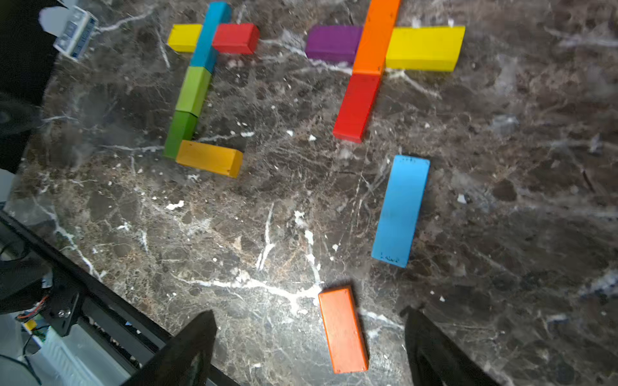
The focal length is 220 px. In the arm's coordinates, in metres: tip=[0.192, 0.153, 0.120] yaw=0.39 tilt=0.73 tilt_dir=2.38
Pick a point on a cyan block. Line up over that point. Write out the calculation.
Cyan block: at (410, 168)
Where the gripper would land: (348, 280)
Gap right in the picture ≈ 0.058 m
Gap up in the picture ≈ 0.092 m
Picture right, in the arm's axes = (cos(yaw), sin(yaw)) = (cos(0.39), sin(0.39)) = (0.925, 0.380)
Picture up, in the arm's axes = (-sin(yaw), cos(yaw)) = (-0.380, 0.925)
Move = gap right × picture right + gap up × picture up = 0.058 × (0.925, 0.380) + 0.092 × (-0.380, 0.925) = (0.019, 0.107) m
New position = tip + move = (0.192, 0.153) + (0.019, 0.107) = (0.211, 0.260) m
Distance to move = √(0.019² + 0.107²) = 0.109 m
Lined up to begin with (within 0.02 m)? 0.109 ≥ 0.02, so no
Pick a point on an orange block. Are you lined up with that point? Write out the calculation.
Orange block: at (344, 336)
Where the gripper would land: (348, 280)
Gap right in the picture ≈ -0.003 m
Gap up in the picture ≈ -0.041 m
Picture right, in the arm's axes = (cos(yaw), sin(yaw)) = (cos(0.39), sin(0.39)) = (0.925, 0.380)
Picture up, in the arm's axes = (-sin(yaw), cos(yaw)) = (-0.380, 0.925)
Move = gap right × picture right + gap up × picture up = -0.003 × (0.925, 0.380) + (-0.041) × (-0.380, 0.925) = (0.013, -0.039) m
New position = tip + move = (0.192, 0.153) + (0.013, -0.039) = (0.205, 0.114) m
Distance to move = √(0.013² + (-0.039)²) = 0.041 m
Lined up (within 0.02 m)? 0.041 ≥ 0.02, so no
